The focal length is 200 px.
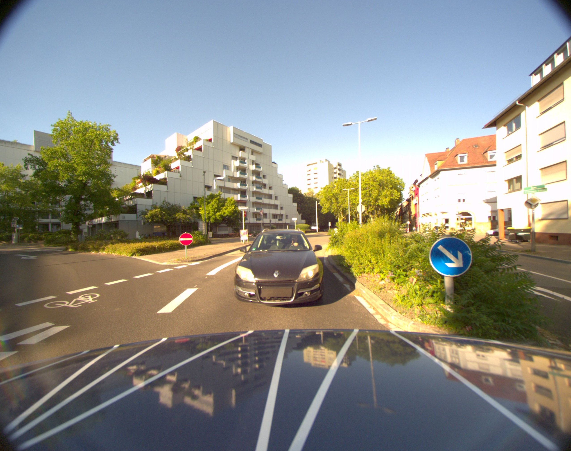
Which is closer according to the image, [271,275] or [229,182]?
[271,275]

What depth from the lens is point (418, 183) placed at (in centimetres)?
5037

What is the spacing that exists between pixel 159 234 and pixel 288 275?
124 feet

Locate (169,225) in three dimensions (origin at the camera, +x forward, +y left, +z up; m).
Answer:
(34.54, 19.54, 0.06)

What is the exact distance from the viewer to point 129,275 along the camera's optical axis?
7428 millimetres

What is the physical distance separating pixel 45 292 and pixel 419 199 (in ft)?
202

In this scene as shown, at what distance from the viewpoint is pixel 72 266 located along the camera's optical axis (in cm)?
966

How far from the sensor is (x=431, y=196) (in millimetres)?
40674

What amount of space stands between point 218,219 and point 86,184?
17.6m

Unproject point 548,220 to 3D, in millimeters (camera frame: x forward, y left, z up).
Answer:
(15285, -19991, 380)

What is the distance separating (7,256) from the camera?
1466 centimetres

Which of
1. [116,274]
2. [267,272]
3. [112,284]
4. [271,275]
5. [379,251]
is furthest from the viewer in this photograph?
[116,274]

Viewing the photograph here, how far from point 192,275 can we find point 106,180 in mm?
34123

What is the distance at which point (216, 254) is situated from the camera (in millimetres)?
12070

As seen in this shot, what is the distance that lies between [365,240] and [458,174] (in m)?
41.4

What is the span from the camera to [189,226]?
38272mm

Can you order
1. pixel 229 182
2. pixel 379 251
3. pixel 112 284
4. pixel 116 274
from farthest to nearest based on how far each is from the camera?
pixel 229 182 → pixel 116 274 → pixel 112 284 → pixel 379 251

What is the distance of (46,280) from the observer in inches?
280

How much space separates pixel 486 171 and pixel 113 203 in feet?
193

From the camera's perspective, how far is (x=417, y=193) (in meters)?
55.4

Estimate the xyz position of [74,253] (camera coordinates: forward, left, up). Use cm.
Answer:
(1543, 1583, -211)

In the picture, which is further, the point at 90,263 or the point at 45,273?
the point at 90,263

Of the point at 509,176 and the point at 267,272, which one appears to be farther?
the point at 509,176
